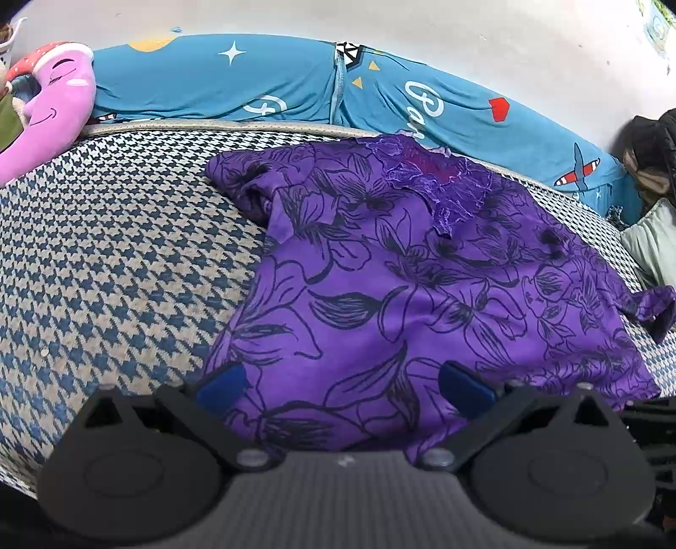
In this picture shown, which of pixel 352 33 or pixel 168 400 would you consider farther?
pixel 352 33

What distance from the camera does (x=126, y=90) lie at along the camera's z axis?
388 mm

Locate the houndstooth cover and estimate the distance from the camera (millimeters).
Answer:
(106, 254), 225 millimeters

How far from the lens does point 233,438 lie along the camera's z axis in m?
0.068

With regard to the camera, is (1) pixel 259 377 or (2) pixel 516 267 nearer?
(1) pixel 259 377

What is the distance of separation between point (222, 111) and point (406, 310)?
47.2cm

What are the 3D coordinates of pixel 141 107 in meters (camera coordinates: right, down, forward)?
(-0.373, -0.337, 0.414)

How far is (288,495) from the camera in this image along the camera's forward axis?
0.166 ft

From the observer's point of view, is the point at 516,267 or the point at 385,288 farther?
the point at 516,267

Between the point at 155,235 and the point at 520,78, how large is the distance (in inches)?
31.12

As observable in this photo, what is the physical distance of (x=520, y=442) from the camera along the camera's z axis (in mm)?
61

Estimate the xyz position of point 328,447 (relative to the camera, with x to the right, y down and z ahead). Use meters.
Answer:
(-0.009, 0.081, 0.150)

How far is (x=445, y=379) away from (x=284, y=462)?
0.086 metres

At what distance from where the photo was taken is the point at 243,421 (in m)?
0.152

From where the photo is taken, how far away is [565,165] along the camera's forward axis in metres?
0.595

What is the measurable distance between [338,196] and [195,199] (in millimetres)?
157

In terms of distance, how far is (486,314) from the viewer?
0.237 metres

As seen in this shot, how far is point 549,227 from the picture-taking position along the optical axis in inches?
15.34
